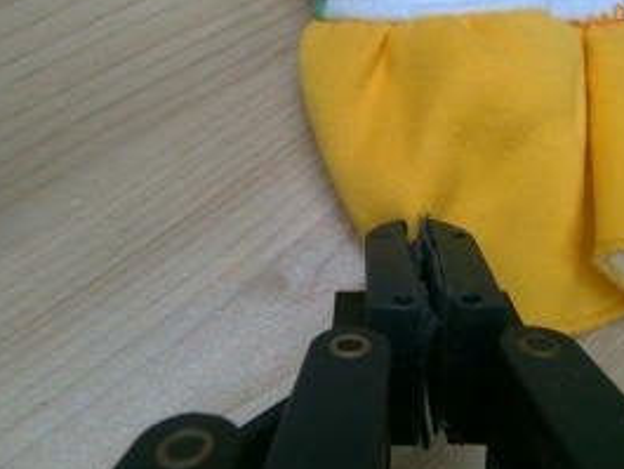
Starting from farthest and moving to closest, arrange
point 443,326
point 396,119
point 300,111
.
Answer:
1. point 300,111
2. point 396,119
3. point 443,326

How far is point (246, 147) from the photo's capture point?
12.8 cm

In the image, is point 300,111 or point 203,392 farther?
point 300,111

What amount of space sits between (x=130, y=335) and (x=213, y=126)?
54mm

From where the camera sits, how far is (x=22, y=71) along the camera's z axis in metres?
0.14

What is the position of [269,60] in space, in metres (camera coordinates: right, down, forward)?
(-0.011, -0.046, 0.137)

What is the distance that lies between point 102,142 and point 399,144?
74 millimetres

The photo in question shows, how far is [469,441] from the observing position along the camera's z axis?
3.09 inches

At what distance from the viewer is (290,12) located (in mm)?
142

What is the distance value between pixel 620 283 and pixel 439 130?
0.06m

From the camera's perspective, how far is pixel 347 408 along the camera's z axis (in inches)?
2.29

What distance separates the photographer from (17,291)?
118 mm

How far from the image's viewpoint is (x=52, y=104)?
13.4 centimetres

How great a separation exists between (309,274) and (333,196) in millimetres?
20

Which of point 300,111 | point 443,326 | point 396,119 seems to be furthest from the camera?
point 300,111

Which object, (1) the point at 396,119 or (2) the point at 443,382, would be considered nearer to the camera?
(2) the point at 443,382

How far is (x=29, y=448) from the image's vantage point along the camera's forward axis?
107 millimetres

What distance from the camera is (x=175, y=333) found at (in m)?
0.11

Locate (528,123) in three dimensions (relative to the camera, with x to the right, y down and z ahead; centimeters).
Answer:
(4.9, -2.5, 11.1)

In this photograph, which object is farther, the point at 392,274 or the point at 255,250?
the point at 255,250

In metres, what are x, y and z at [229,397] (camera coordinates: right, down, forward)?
(-0.017, 0.034, 0.109)

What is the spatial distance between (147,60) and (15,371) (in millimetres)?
80

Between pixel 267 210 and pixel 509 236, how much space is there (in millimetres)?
56
